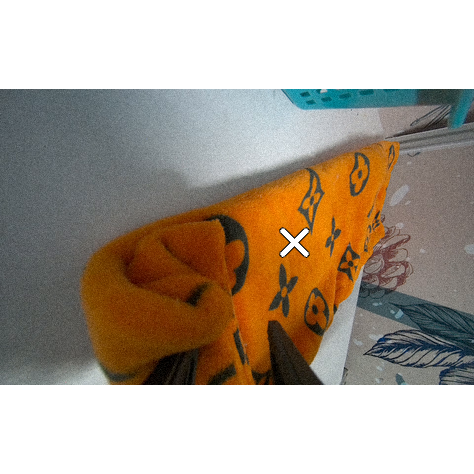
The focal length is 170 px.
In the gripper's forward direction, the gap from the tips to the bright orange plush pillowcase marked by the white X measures 0.080 meters.
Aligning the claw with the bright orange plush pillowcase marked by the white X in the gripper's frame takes 0.059 meters to the right and 0.007 meters up.
